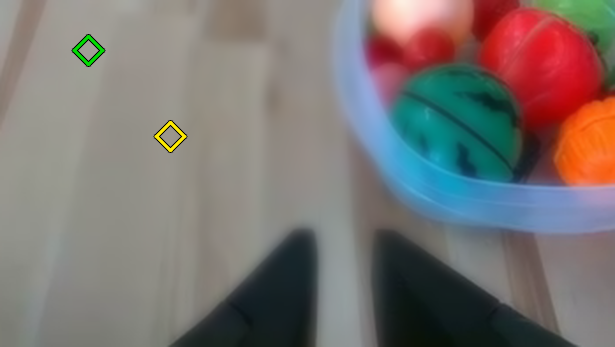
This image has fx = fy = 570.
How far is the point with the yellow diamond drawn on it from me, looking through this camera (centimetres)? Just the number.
29.2

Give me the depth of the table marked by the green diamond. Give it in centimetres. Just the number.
32.0

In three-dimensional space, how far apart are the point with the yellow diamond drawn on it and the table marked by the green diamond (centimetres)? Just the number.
7.9

